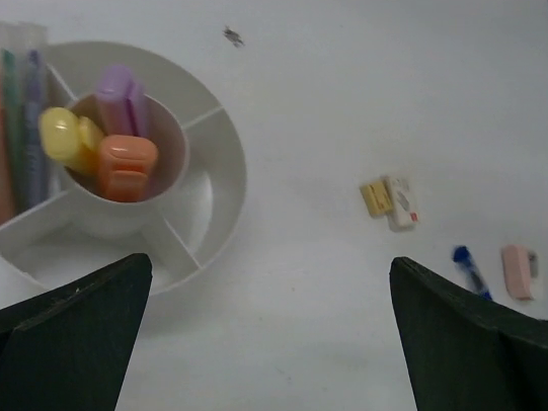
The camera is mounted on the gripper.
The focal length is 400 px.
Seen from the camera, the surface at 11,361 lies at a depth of 7.5 centimetres.
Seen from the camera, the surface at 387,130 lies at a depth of 44.1 centimetres.
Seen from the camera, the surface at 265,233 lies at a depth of 34.5 centimetres.
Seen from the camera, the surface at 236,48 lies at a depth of 38.0 centimetres.
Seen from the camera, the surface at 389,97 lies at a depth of 45.5 centimetres.
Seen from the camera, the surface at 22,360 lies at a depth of 7.8 centimetres.
